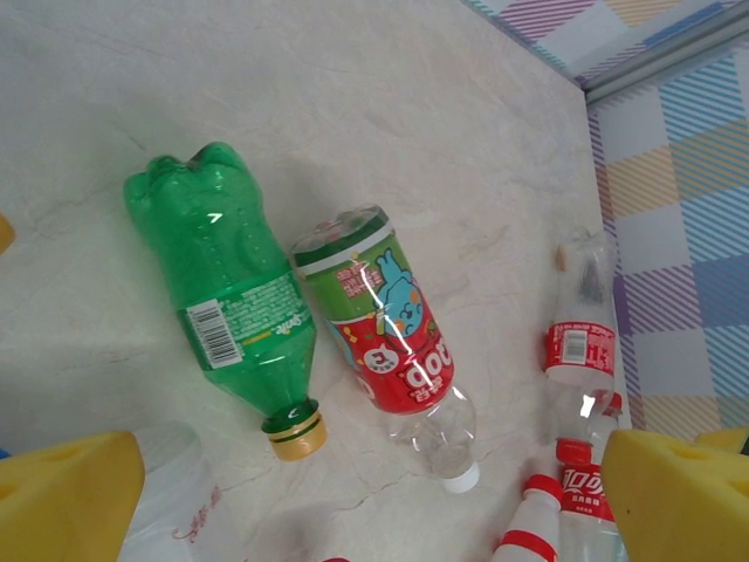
Given the red label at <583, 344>, is the green bottle at <242, 313> left or right of it in the image?
A) right
B) left
Answer: B
Would a straight approach by the gripper miss the cartoon-labelled bottle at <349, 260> by more than 4 cm?
A) Yes
B) No
Answer: B
hey, quick one: if someone slid the green bottle at <242, 313> over to the red label, would it be getting closer to the camera or farther from it?
A) farther
B) closer
Answer: A
If the robot picked up the cartoon-labelled bottle at <349, 260> and carried it to the red label, would that object end up farther from the camera or closer to it than where it started?
A) closer
B) farther
Answer: B
